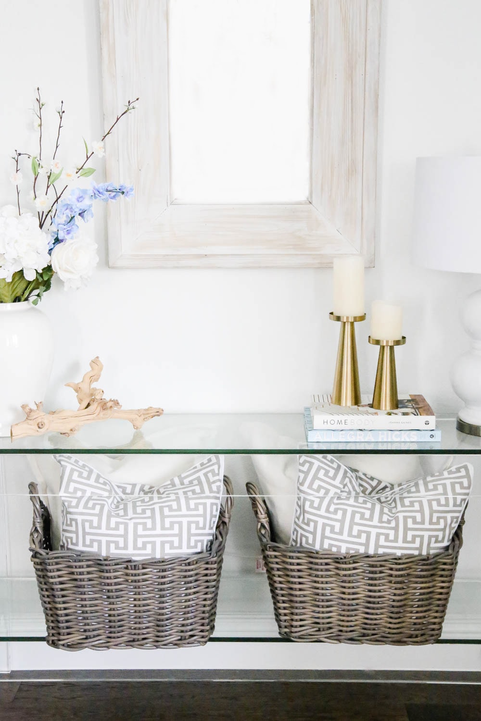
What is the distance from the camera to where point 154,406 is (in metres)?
1.66

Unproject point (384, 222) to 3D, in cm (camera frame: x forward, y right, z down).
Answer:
(155, 34, -33)

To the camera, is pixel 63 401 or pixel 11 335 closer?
pixel 11 335

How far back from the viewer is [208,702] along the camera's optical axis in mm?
1670

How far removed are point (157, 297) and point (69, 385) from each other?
1.00 ft

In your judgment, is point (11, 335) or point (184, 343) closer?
point (11, 335)

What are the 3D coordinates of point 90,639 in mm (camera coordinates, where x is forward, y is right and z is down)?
(1408, -322, 601)

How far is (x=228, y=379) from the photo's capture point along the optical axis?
1.64 metres

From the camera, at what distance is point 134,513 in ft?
4.62

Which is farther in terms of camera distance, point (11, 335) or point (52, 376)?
point (52, 376)

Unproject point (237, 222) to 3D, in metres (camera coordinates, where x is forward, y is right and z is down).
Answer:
(1.53, -0.01, -0.32)

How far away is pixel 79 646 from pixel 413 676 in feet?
2.97

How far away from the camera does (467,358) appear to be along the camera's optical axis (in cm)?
143

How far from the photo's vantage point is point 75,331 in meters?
1.62

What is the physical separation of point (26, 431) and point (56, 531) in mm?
268

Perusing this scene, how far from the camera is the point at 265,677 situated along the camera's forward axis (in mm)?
1748

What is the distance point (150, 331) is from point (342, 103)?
0.70 metres

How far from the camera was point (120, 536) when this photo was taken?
138 cm

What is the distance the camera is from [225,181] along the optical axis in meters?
1.52

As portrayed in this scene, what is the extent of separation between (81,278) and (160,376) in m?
0.35

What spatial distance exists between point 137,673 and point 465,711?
33.5 inches
